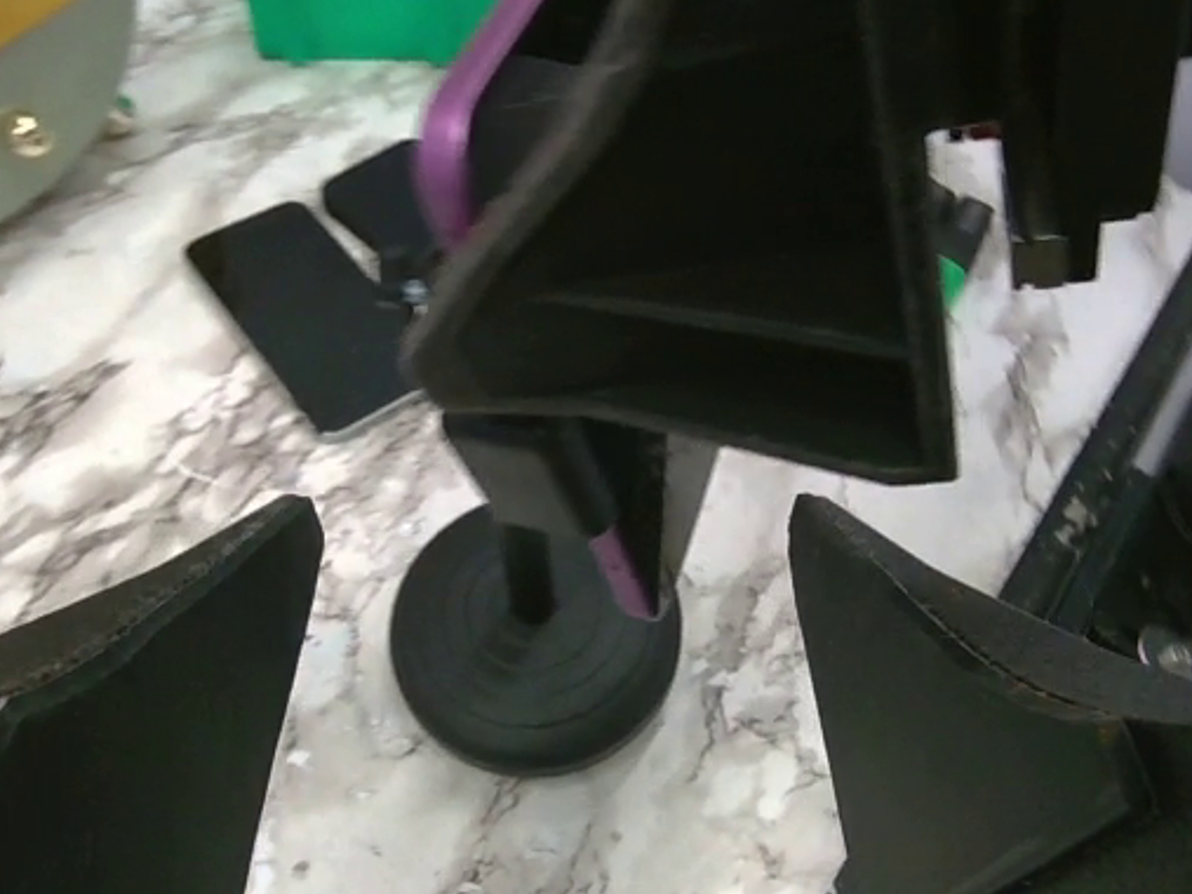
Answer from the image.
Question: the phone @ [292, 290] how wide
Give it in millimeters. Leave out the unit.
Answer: 67

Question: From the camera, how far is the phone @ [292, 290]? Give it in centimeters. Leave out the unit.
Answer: 45.9

